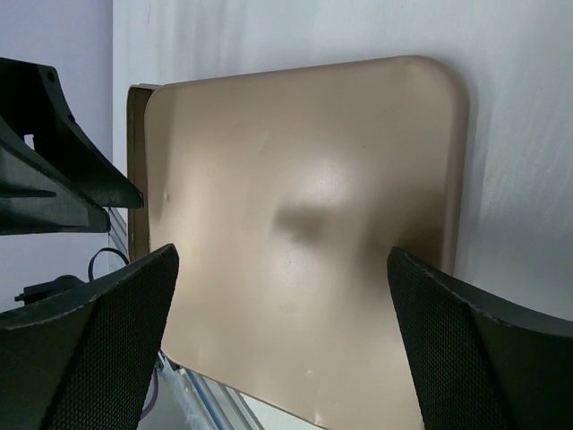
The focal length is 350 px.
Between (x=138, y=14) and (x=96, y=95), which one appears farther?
(x=96, y=95)

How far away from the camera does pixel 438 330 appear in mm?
102

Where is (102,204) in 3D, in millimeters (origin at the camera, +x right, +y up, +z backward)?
(-139, 7, -262)

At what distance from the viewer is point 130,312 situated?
10.6 centimetres

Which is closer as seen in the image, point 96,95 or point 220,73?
point 220,73

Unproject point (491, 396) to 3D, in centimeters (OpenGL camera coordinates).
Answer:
(4.4, -3.9, -7.5)

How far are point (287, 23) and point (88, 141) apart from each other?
167mm

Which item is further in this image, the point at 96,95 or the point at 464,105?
the point at 96,95

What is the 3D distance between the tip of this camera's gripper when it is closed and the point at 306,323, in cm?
4.9

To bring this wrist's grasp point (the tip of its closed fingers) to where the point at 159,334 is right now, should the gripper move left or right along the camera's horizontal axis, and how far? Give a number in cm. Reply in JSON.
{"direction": "left", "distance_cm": 4.5}

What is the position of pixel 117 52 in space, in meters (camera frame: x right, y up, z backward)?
(-0.278, 0.264, -0.567)

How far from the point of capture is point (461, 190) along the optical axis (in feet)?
0.447

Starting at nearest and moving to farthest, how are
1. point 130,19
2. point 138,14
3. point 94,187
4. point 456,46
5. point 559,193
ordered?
point 559,193 → point 456,46 → point 94,187 → point 138,14 → point 130,19

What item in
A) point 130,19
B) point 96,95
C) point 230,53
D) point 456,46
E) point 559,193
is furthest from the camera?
point 96,95

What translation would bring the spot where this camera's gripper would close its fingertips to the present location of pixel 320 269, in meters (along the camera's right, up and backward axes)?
(0.019, -0.009, -0.022)

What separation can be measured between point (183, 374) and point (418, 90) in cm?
41.9

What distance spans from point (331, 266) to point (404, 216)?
0.043 meters

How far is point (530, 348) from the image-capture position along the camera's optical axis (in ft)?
0.207

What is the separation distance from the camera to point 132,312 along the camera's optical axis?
10.8cm

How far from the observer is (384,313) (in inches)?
6.09

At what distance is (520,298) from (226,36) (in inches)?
10.70

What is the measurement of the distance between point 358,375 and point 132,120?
0.268m

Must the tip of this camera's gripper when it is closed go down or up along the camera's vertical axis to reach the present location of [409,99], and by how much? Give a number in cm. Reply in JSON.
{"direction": "up", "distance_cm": 6.4}

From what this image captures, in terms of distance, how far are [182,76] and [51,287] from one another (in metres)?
0.299

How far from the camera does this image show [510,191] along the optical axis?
5.06 inches

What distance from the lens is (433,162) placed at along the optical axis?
0.135 meters

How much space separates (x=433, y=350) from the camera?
0.105 m
